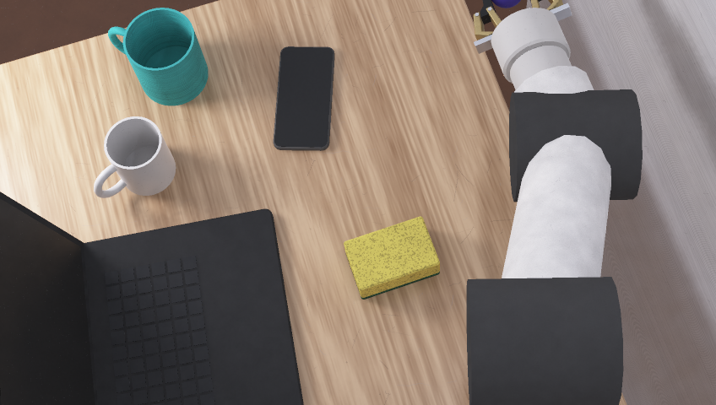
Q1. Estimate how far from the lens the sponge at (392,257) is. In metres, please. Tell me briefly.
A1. Depth: 1.36 m.

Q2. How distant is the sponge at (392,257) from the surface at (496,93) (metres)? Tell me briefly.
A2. roughly 0.27 m

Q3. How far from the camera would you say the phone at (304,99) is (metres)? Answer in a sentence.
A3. The camera is 1.48 m from the phone at (304,99).

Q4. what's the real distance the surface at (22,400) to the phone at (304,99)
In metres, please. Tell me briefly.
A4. Just about 0.52 m.

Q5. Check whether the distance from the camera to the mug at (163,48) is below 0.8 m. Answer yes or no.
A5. no

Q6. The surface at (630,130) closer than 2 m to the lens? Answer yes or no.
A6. yes

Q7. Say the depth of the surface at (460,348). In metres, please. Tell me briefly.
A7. Approximately 1.35 m.

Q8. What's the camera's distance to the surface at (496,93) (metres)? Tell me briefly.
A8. Looks like 1.48 m.

